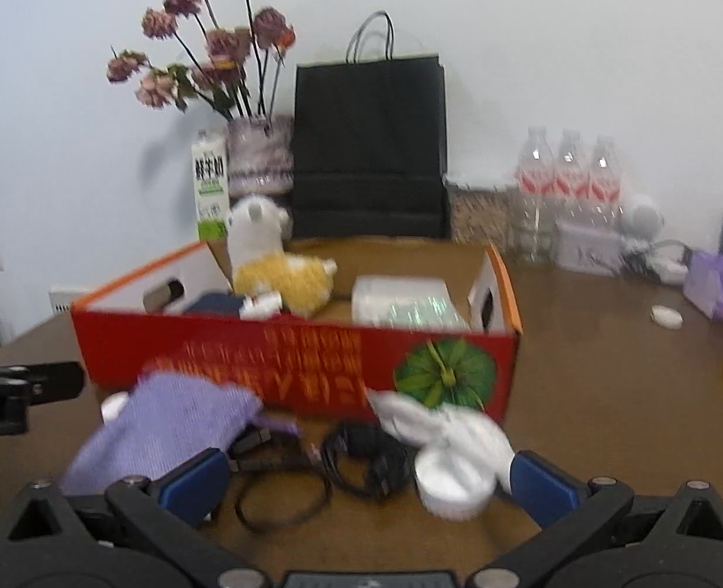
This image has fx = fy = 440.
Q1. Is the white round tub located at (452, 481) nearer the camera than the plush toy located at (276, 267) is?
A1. Yes.

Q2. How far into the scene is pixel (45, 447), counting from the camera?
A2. About 23.8 centimeters.

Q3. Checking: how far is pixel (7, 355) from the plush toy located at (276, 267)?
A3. About 34.8 centimeters.

